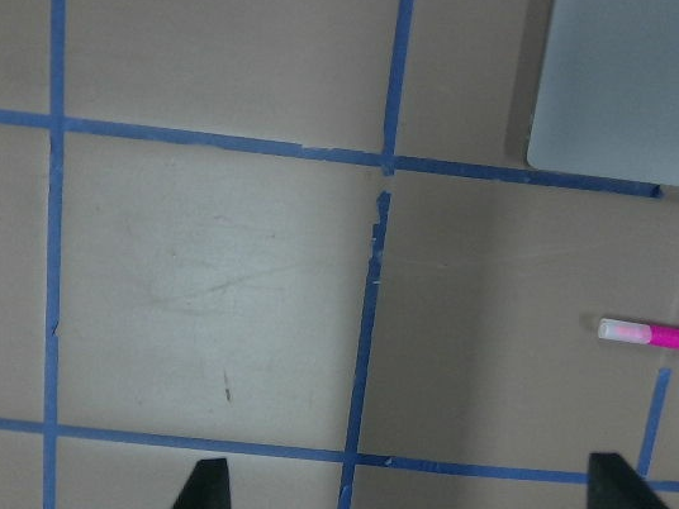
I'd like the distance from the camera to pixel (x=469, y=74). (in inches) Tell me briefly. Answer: The depth of pixel (x=469, y=74) is 16.2 in.
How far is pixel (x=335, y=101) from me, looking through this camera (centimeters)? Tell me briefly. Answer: The camera is separated from pixel (x=335, y=101) by 42.1 cm.
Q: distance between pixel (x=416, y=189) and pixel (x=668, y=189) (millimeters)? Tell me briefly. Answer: Pixel (x=416, y=189) and pixel (x=668, y=189) are 186 mm apart.
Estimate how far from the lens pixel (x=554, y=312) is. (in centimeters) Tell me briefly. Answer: Seen from the camera, pixel (x=554, y=312) lies at a depth of 45.3 cm.
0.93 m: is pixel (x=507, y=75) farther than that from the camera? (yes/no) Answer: no
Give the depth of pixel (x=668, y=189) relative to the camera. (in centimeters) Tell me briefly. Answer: Looking through the camera, pixel (x=668, y=189) is about 42.6 cm away.
